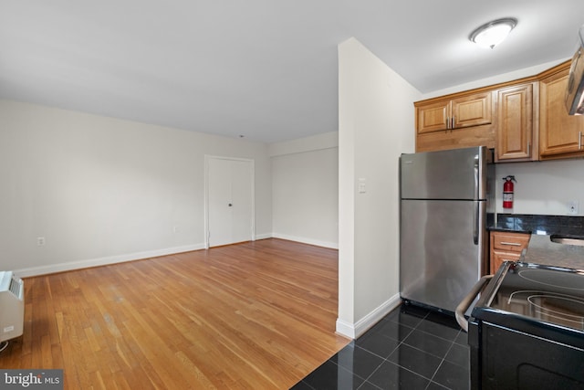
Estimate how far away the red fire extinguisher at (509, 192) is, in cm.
265.0
